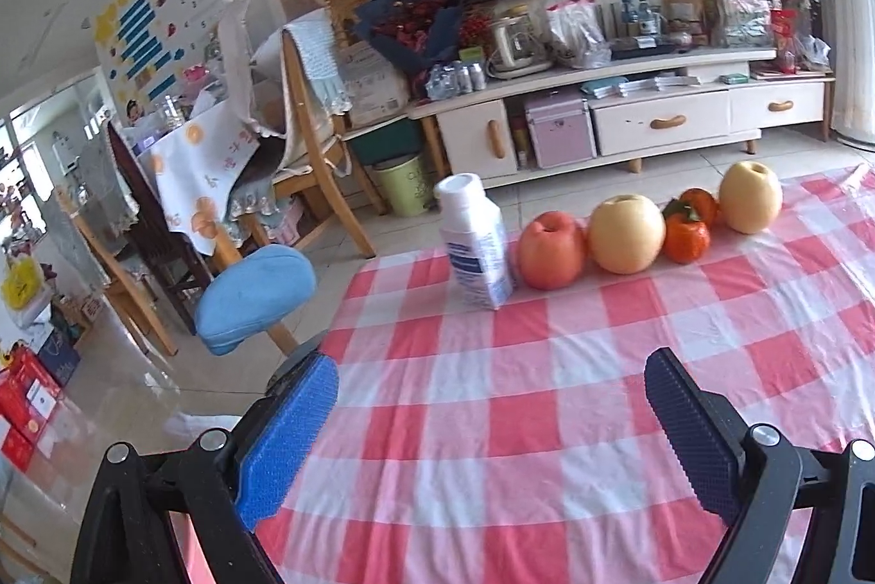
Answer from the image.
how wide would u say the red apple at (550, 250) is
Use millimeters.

roughly 71mm

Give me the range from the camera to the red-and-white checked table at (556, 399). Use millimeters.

It's 298mm away.

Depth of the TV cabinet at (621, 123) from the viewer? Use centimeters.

132.7cm or so.

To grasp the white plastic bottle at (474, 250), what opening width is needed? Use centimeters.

About 6.0cm.

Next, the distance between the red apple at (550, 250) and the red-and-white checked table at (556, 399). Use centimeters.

14.3cm

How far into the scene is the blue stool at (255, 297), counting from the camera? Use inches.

Approximately 24.5in.

